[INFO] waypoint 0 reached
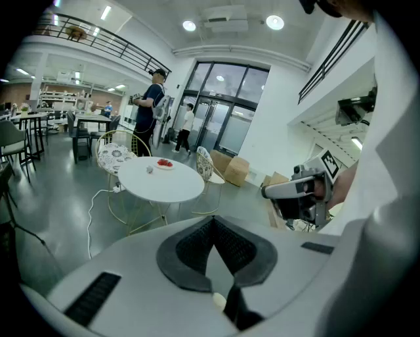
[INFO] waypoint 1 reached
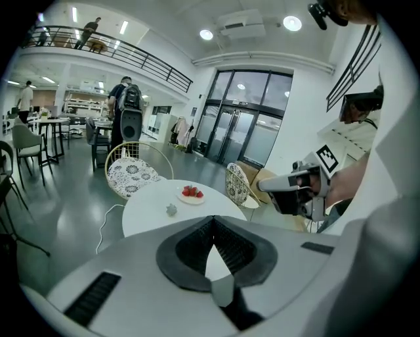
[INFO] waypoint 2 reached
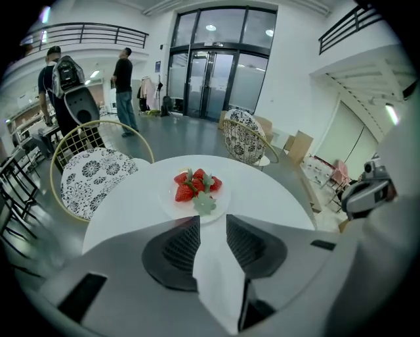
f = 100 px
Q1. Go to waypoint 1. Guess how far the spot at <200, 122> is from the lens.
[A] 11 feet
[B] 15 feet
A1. [B]

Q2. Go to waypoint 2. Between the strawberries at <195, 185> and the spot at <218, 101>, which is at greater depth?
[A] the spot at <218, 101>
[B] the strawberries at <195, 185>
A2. [A]

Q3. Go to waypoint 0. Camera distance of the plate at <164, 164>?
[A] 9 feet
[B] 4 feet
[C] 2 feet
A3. [C]

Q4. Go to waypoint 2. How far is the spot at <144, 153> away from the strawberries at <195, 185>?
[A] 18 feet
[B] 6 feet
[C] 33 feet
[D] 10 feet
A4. [B]

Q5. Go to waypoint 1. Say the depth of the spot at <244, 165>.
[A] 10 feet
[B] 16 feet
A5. [A]

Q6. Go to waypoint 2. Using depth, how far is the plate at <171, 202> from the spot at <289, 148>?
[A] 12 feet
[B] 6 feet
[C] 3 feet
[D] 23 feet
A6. [A]

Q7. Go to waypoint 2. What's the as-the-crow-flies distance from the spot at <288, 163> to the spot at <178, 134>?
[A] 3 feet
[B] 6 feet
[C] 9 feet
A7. [C]

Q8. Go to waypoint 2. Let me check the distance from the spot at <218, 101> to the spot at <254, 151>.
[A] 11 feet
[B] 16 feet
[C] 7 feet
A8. [A]

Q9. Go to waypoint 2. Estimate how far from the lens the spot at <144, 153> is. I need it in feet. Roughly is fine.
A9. 5 feet.

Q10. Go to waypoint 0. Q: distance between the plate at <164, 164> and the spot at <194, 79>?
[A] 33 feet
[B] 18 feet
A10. [B]

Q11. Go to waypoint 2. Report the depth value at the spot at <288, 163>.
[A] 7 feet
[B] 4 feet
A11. [A]

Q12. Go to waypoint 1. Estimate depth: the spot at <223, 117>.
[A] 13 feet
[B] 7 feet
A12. [A]

